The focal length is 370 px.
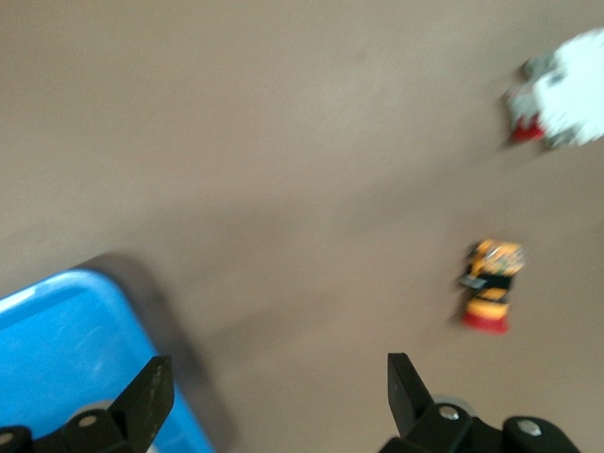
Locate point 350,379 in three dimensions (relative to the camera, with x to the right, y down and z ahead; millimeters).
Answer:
(44, 143, 344)

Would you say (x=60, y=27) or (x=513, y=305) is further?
(x=513, y=305)

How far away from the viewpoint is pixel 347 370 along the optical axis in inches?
13.45

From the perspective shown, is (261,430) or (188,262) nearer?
(188,262)

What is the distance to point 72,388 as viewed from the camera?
0.32 metres

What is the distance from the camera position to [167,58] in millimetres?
284

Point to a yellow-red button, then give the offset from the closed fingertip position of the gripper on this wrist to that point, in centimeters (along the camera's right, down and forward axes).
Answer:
(491, 289), offset (17.2, -0.7, 14.8)

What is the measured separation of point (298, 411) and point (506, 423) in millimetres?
281

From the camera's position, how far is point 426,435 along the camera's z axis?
94 mm

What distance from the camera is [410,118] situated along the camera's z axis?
1.011 feet

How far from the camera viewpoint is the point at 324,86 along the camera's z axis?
0.977 ft

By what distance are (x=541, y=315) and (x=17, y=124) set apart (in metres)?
0.49

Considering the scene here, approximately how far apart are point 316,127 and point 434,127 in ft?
0.33

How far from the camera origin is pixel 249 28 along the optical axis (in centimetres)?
28.6

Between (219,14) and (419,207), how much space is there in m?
0.23

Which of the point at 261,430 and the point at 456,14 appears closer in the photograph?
the point at 456,14

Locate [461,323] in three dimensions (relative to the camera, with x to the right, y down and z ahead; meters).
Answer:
(0.149, 0.090, 0.344)

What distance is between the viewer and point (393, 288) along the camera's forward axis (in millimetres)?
332
